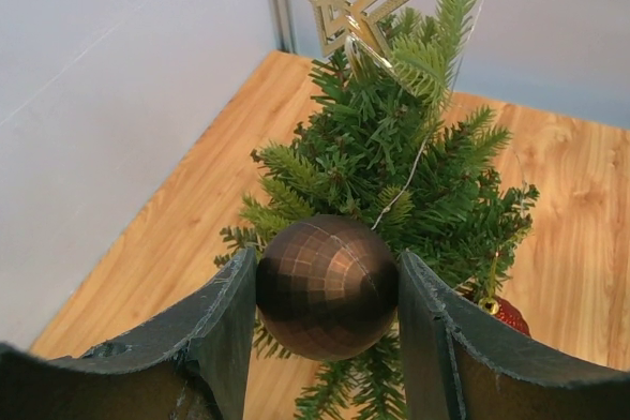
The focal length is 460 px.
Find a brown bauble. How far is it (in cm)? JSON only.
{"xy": [325, 287], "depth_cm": 13.3}
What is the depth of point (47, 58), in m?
0.48
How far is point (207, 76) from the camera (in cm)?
73.8
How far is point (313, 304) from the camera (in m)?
0.13
